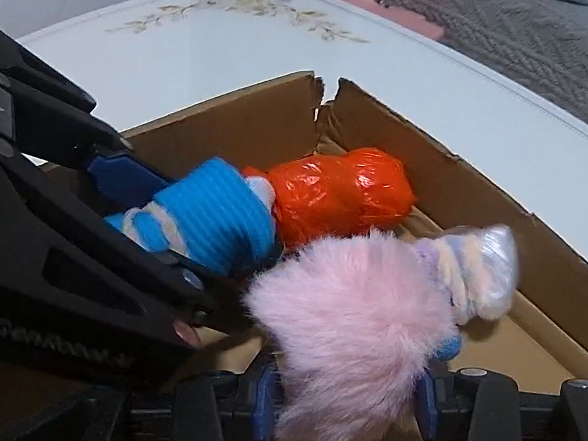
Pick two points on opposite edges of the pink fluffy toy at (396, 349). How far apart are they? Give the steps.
Physical size ≈ 4.7 cm
Edges: (371, 232), (411, 415)
Size in pixels = √((411 − 371)² + (415 − 232)²) = 187 px
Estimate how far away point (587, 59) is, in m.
0.839
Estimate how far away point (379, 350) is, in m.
0.107
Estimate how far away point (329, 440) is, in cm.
11.0
